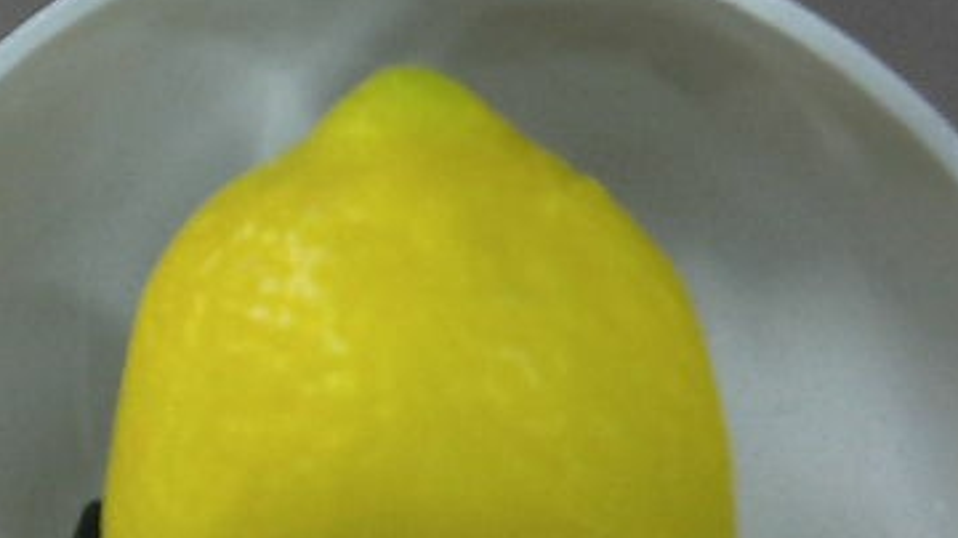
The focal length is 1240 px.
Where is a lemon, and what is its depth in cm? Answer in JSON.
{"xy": [416, 512], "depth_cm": 11.8}
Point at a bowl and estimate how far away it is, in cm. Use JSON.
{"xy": [932, 504], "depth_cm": 17.4}
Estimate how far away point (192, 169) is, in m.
0.188
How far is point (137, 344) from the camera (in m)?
0.139
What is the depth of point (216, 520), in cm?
12.0
